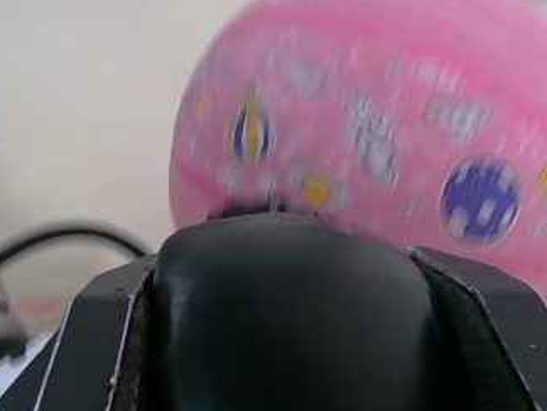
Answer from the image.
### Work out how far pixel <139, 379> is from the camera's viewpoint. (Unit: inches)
~2.7 in

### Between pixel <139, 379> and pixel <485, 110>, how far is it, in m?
~0.176 m

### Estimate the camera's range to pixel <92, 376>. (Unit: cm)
~6.2 cm

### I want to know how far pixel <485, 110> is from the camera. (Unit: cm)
~21.7 cm

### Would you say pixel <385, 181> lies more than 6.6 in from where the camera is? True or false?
true

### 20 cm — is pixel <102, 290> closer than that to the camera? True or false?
true

